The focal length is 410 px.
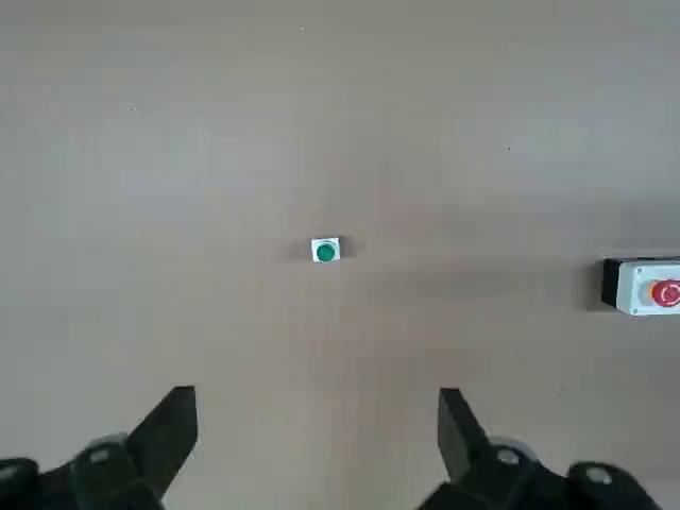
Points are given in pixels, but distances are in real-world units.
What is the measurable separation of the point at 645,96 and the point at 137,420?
0.910 m

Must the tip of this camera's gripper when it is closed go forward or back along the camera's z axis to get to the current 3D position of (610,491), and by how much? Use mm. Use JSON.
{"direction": "back", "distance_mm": 72}

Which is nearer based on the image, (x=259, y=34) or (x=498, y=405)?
(x=259, y=34)

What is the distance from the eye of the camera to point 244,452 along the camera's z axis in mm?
670

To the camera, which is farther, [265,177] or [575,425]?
[575,425]

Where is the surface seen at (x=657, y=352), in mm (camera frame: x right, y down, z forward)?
(505, 146, 654)

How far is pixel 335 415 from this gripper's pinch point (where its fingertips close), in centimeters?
54.3

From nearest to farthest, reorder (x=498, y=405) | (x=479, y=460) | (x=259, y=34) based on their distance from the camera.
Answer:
(x=479, y=460) < (x=259, y=34) < (x=498, y=405)

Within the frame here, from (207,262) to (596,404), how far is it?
66.0cm

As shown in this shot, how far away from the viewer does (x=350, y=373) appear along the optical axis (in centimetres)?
64.9

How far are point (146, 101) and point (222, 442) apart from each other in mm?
533

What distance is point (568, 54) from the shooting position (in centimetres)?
57.3

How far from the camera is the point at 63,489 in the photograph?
95 mm

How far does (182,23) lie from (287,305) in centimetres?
41.9

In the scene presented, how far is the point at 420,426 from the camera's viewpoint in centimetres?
66.8

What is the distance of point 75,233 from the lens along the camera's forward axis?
0.603 metres

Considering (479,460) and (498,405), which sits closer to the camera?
(479,460)

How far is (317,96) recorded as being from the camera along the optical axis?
1.890 feet

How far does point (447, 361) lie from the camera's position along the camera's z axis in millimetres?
649

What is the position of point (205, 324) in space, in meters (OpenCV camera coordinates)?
(-0.209, 0.098, 0.631)

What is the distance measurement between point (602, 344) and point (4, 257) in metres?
0.927

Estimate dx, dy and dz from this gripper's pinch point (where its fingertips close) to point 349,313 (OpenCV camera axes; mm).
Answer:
(19, 31, 477)

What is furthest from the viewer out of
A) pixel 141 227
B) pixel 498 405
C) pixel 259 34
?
pixel 498 405

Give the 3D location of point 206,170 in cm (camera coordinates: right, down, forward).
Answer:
(-19.4, -13.0, 59.1)

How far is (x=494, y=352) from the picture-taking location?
25.52 inches

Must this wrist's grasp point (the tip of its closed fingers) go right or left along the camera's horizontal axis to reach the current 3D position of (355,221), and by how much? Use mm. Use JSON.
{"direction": "right", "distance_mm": 28}

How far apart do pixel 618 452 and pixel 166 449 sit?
31.84 inches
